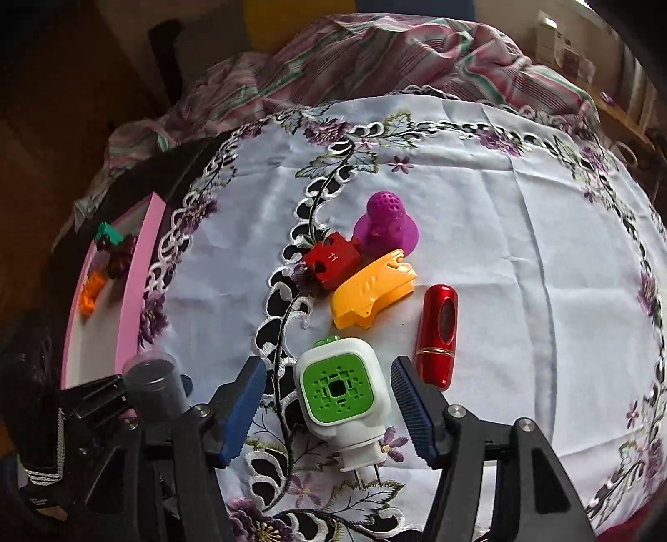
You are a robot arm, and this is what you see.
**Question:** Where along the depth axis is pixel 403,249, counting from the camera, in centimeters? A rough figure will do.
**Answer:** 21 cm

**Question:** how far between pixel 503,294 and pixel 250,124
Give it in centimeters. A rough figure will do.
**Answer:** 45 cm

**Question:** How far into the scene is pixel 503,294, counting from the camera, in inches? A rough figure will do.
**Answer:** 7 in

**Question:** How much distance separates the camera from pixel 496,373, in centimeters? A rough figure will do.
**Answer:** 15 cm

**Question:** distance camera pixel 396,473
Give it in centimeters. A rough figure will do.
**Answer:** 13 cm

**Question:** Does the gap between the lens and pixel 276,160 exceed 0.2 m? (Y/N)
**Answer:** Y

